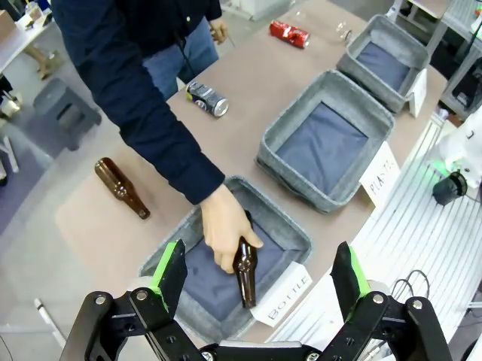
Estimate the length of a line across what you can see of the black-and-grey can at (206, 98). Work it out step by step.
Actual span ≈ 5.3 cm
Endpoints: (201, 107), (212, 90)
Span in the image = √((212 - 201)² + (107 - 90)²) = 20 px
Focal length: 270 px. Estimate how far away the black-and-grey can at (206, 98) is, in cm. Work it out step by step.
Depth = focal length × actual span / span in the image = 270 × 5.3 / 20 = 71.5 cm
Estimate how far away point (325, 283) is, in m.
0.66
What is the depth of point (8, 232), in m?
1.52
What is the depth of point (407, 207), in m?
0.72
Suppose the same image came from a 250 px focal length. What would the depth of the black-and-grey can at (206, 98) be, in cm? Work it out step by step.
Depth = focal length × actual span / span in the image = 250 × 5.3 / 20 = 66.2 cm
